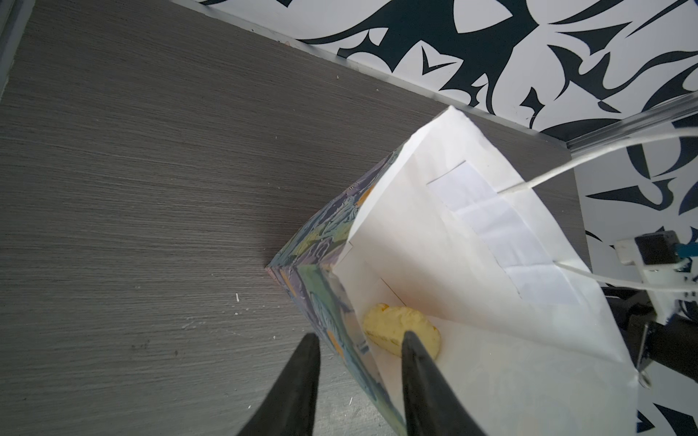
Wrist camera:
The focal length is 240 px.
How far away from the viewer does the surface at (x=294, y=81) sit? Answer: Approximately 38.8 centimeters
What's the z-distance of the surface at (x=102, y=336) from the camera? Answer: Approximately 24.4 centimeters
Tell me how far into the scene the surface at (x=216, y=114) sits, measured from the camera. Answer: Approximately 32.9 centimeters
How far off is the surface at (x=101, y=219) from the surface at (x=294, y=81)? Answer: Approximately 29.8 centimeters
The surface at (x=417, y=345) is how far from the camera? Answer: Approximately 8.4 centimeters
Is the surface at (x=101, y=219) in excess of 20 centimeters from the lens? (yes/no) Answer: Yes
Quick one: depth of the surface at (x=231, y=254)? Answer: Approximately 30.4 centimeters
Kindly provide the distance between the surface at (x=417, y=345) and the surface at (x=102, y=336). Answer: Approximately 32.6 centimeters
